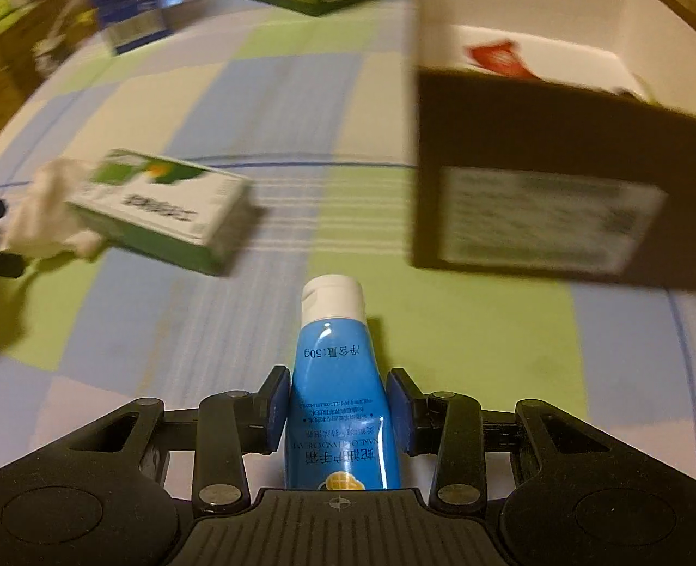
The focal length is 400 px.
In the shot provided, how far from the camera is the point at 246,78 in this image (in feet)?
1.16

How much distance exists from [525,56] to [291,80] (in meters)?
0.24

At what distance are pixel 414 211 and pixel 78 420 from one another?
0.21 meters

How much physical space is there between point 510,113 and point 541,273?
0.10m

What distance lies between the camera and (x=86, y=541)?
4.0 centimetres

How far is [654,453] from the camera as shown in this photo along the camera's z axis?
14.8 cm

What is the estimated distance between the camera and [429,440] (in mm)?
97

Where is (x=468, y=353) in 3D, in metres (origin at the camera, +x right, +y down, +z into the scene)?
(0.058, 0.034, 0.191)

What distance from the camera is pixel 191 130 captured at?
0.32 metres

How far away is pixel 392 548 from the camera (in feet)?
0.15

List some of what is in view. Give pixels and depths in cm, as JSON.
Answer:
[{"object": "open brown cardboard box", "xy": [584, 186], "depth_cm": 14.8}, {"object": "blue tube", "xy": [334, 393], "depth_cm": 13.2}]

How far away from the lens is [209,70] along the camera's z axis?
37.7cm

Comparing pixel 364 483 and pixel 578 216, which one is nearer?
pixel 364 483

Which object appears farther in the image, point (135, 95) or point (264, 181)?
point (135, 95)

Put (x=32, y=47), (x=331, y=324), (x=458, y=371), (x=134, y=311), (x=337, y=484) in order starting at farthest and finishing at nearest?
(x=32, y=47) > (x=134, y=311) > (x=458, y=371) > (x=331, y=324) > (x=337, y=484)

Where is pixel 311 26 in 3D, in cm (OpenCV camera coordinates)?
(-4.1, -30.3, 41.4)

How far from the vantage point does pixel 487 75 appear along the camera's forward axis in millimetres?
120

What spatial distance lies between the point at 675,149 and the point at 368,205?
0.584ft
